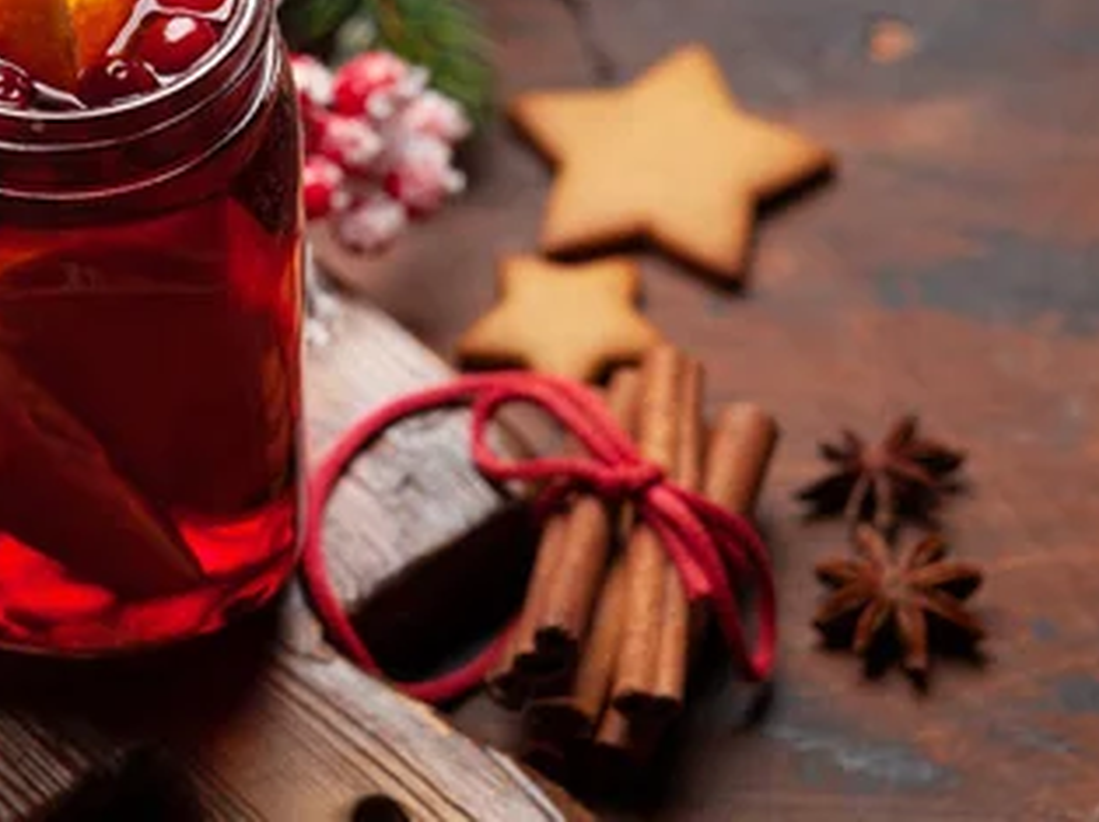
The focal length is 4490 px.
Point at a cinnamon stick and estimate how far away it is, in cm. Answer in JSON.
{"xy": [656, 575], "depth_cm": 82.9}
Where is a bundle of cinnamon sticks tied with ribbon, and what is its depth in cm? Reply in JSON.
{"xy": [628, 582], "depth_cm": 83.0}
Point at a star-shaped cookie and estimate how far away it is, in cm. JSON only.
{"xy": [663, 162], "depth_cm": 91.5}
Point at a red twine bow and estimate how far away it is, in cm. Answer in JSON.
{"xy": [589, 470], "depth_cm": 84.0}
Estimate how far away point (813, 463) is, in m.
0.870
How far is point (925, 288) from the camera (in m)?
0.901
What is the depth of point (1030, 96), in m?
0.939
